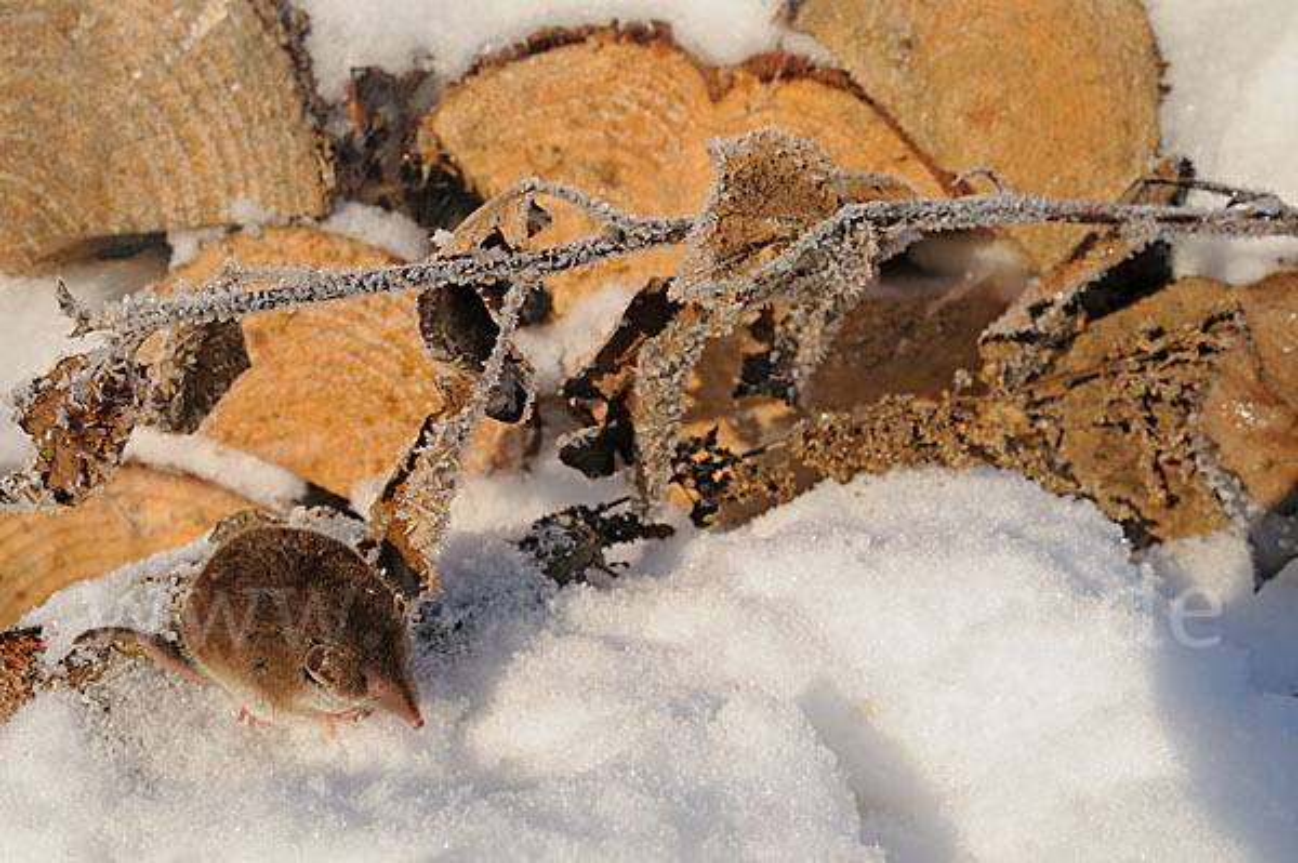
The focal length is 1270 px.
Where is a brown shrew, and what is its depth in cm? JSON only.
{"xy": [293, 632], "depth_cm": 25.0}
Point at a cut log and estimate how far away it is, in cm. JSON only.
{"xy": [645, 126], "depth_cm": 31.6}
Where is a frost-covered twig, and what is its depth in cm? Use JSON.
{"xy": [377, 282], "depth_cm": 24.1}
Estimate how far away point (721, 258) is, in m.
0.262
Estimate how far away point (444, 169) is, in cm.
32.8
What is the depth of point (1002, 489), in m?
0.319
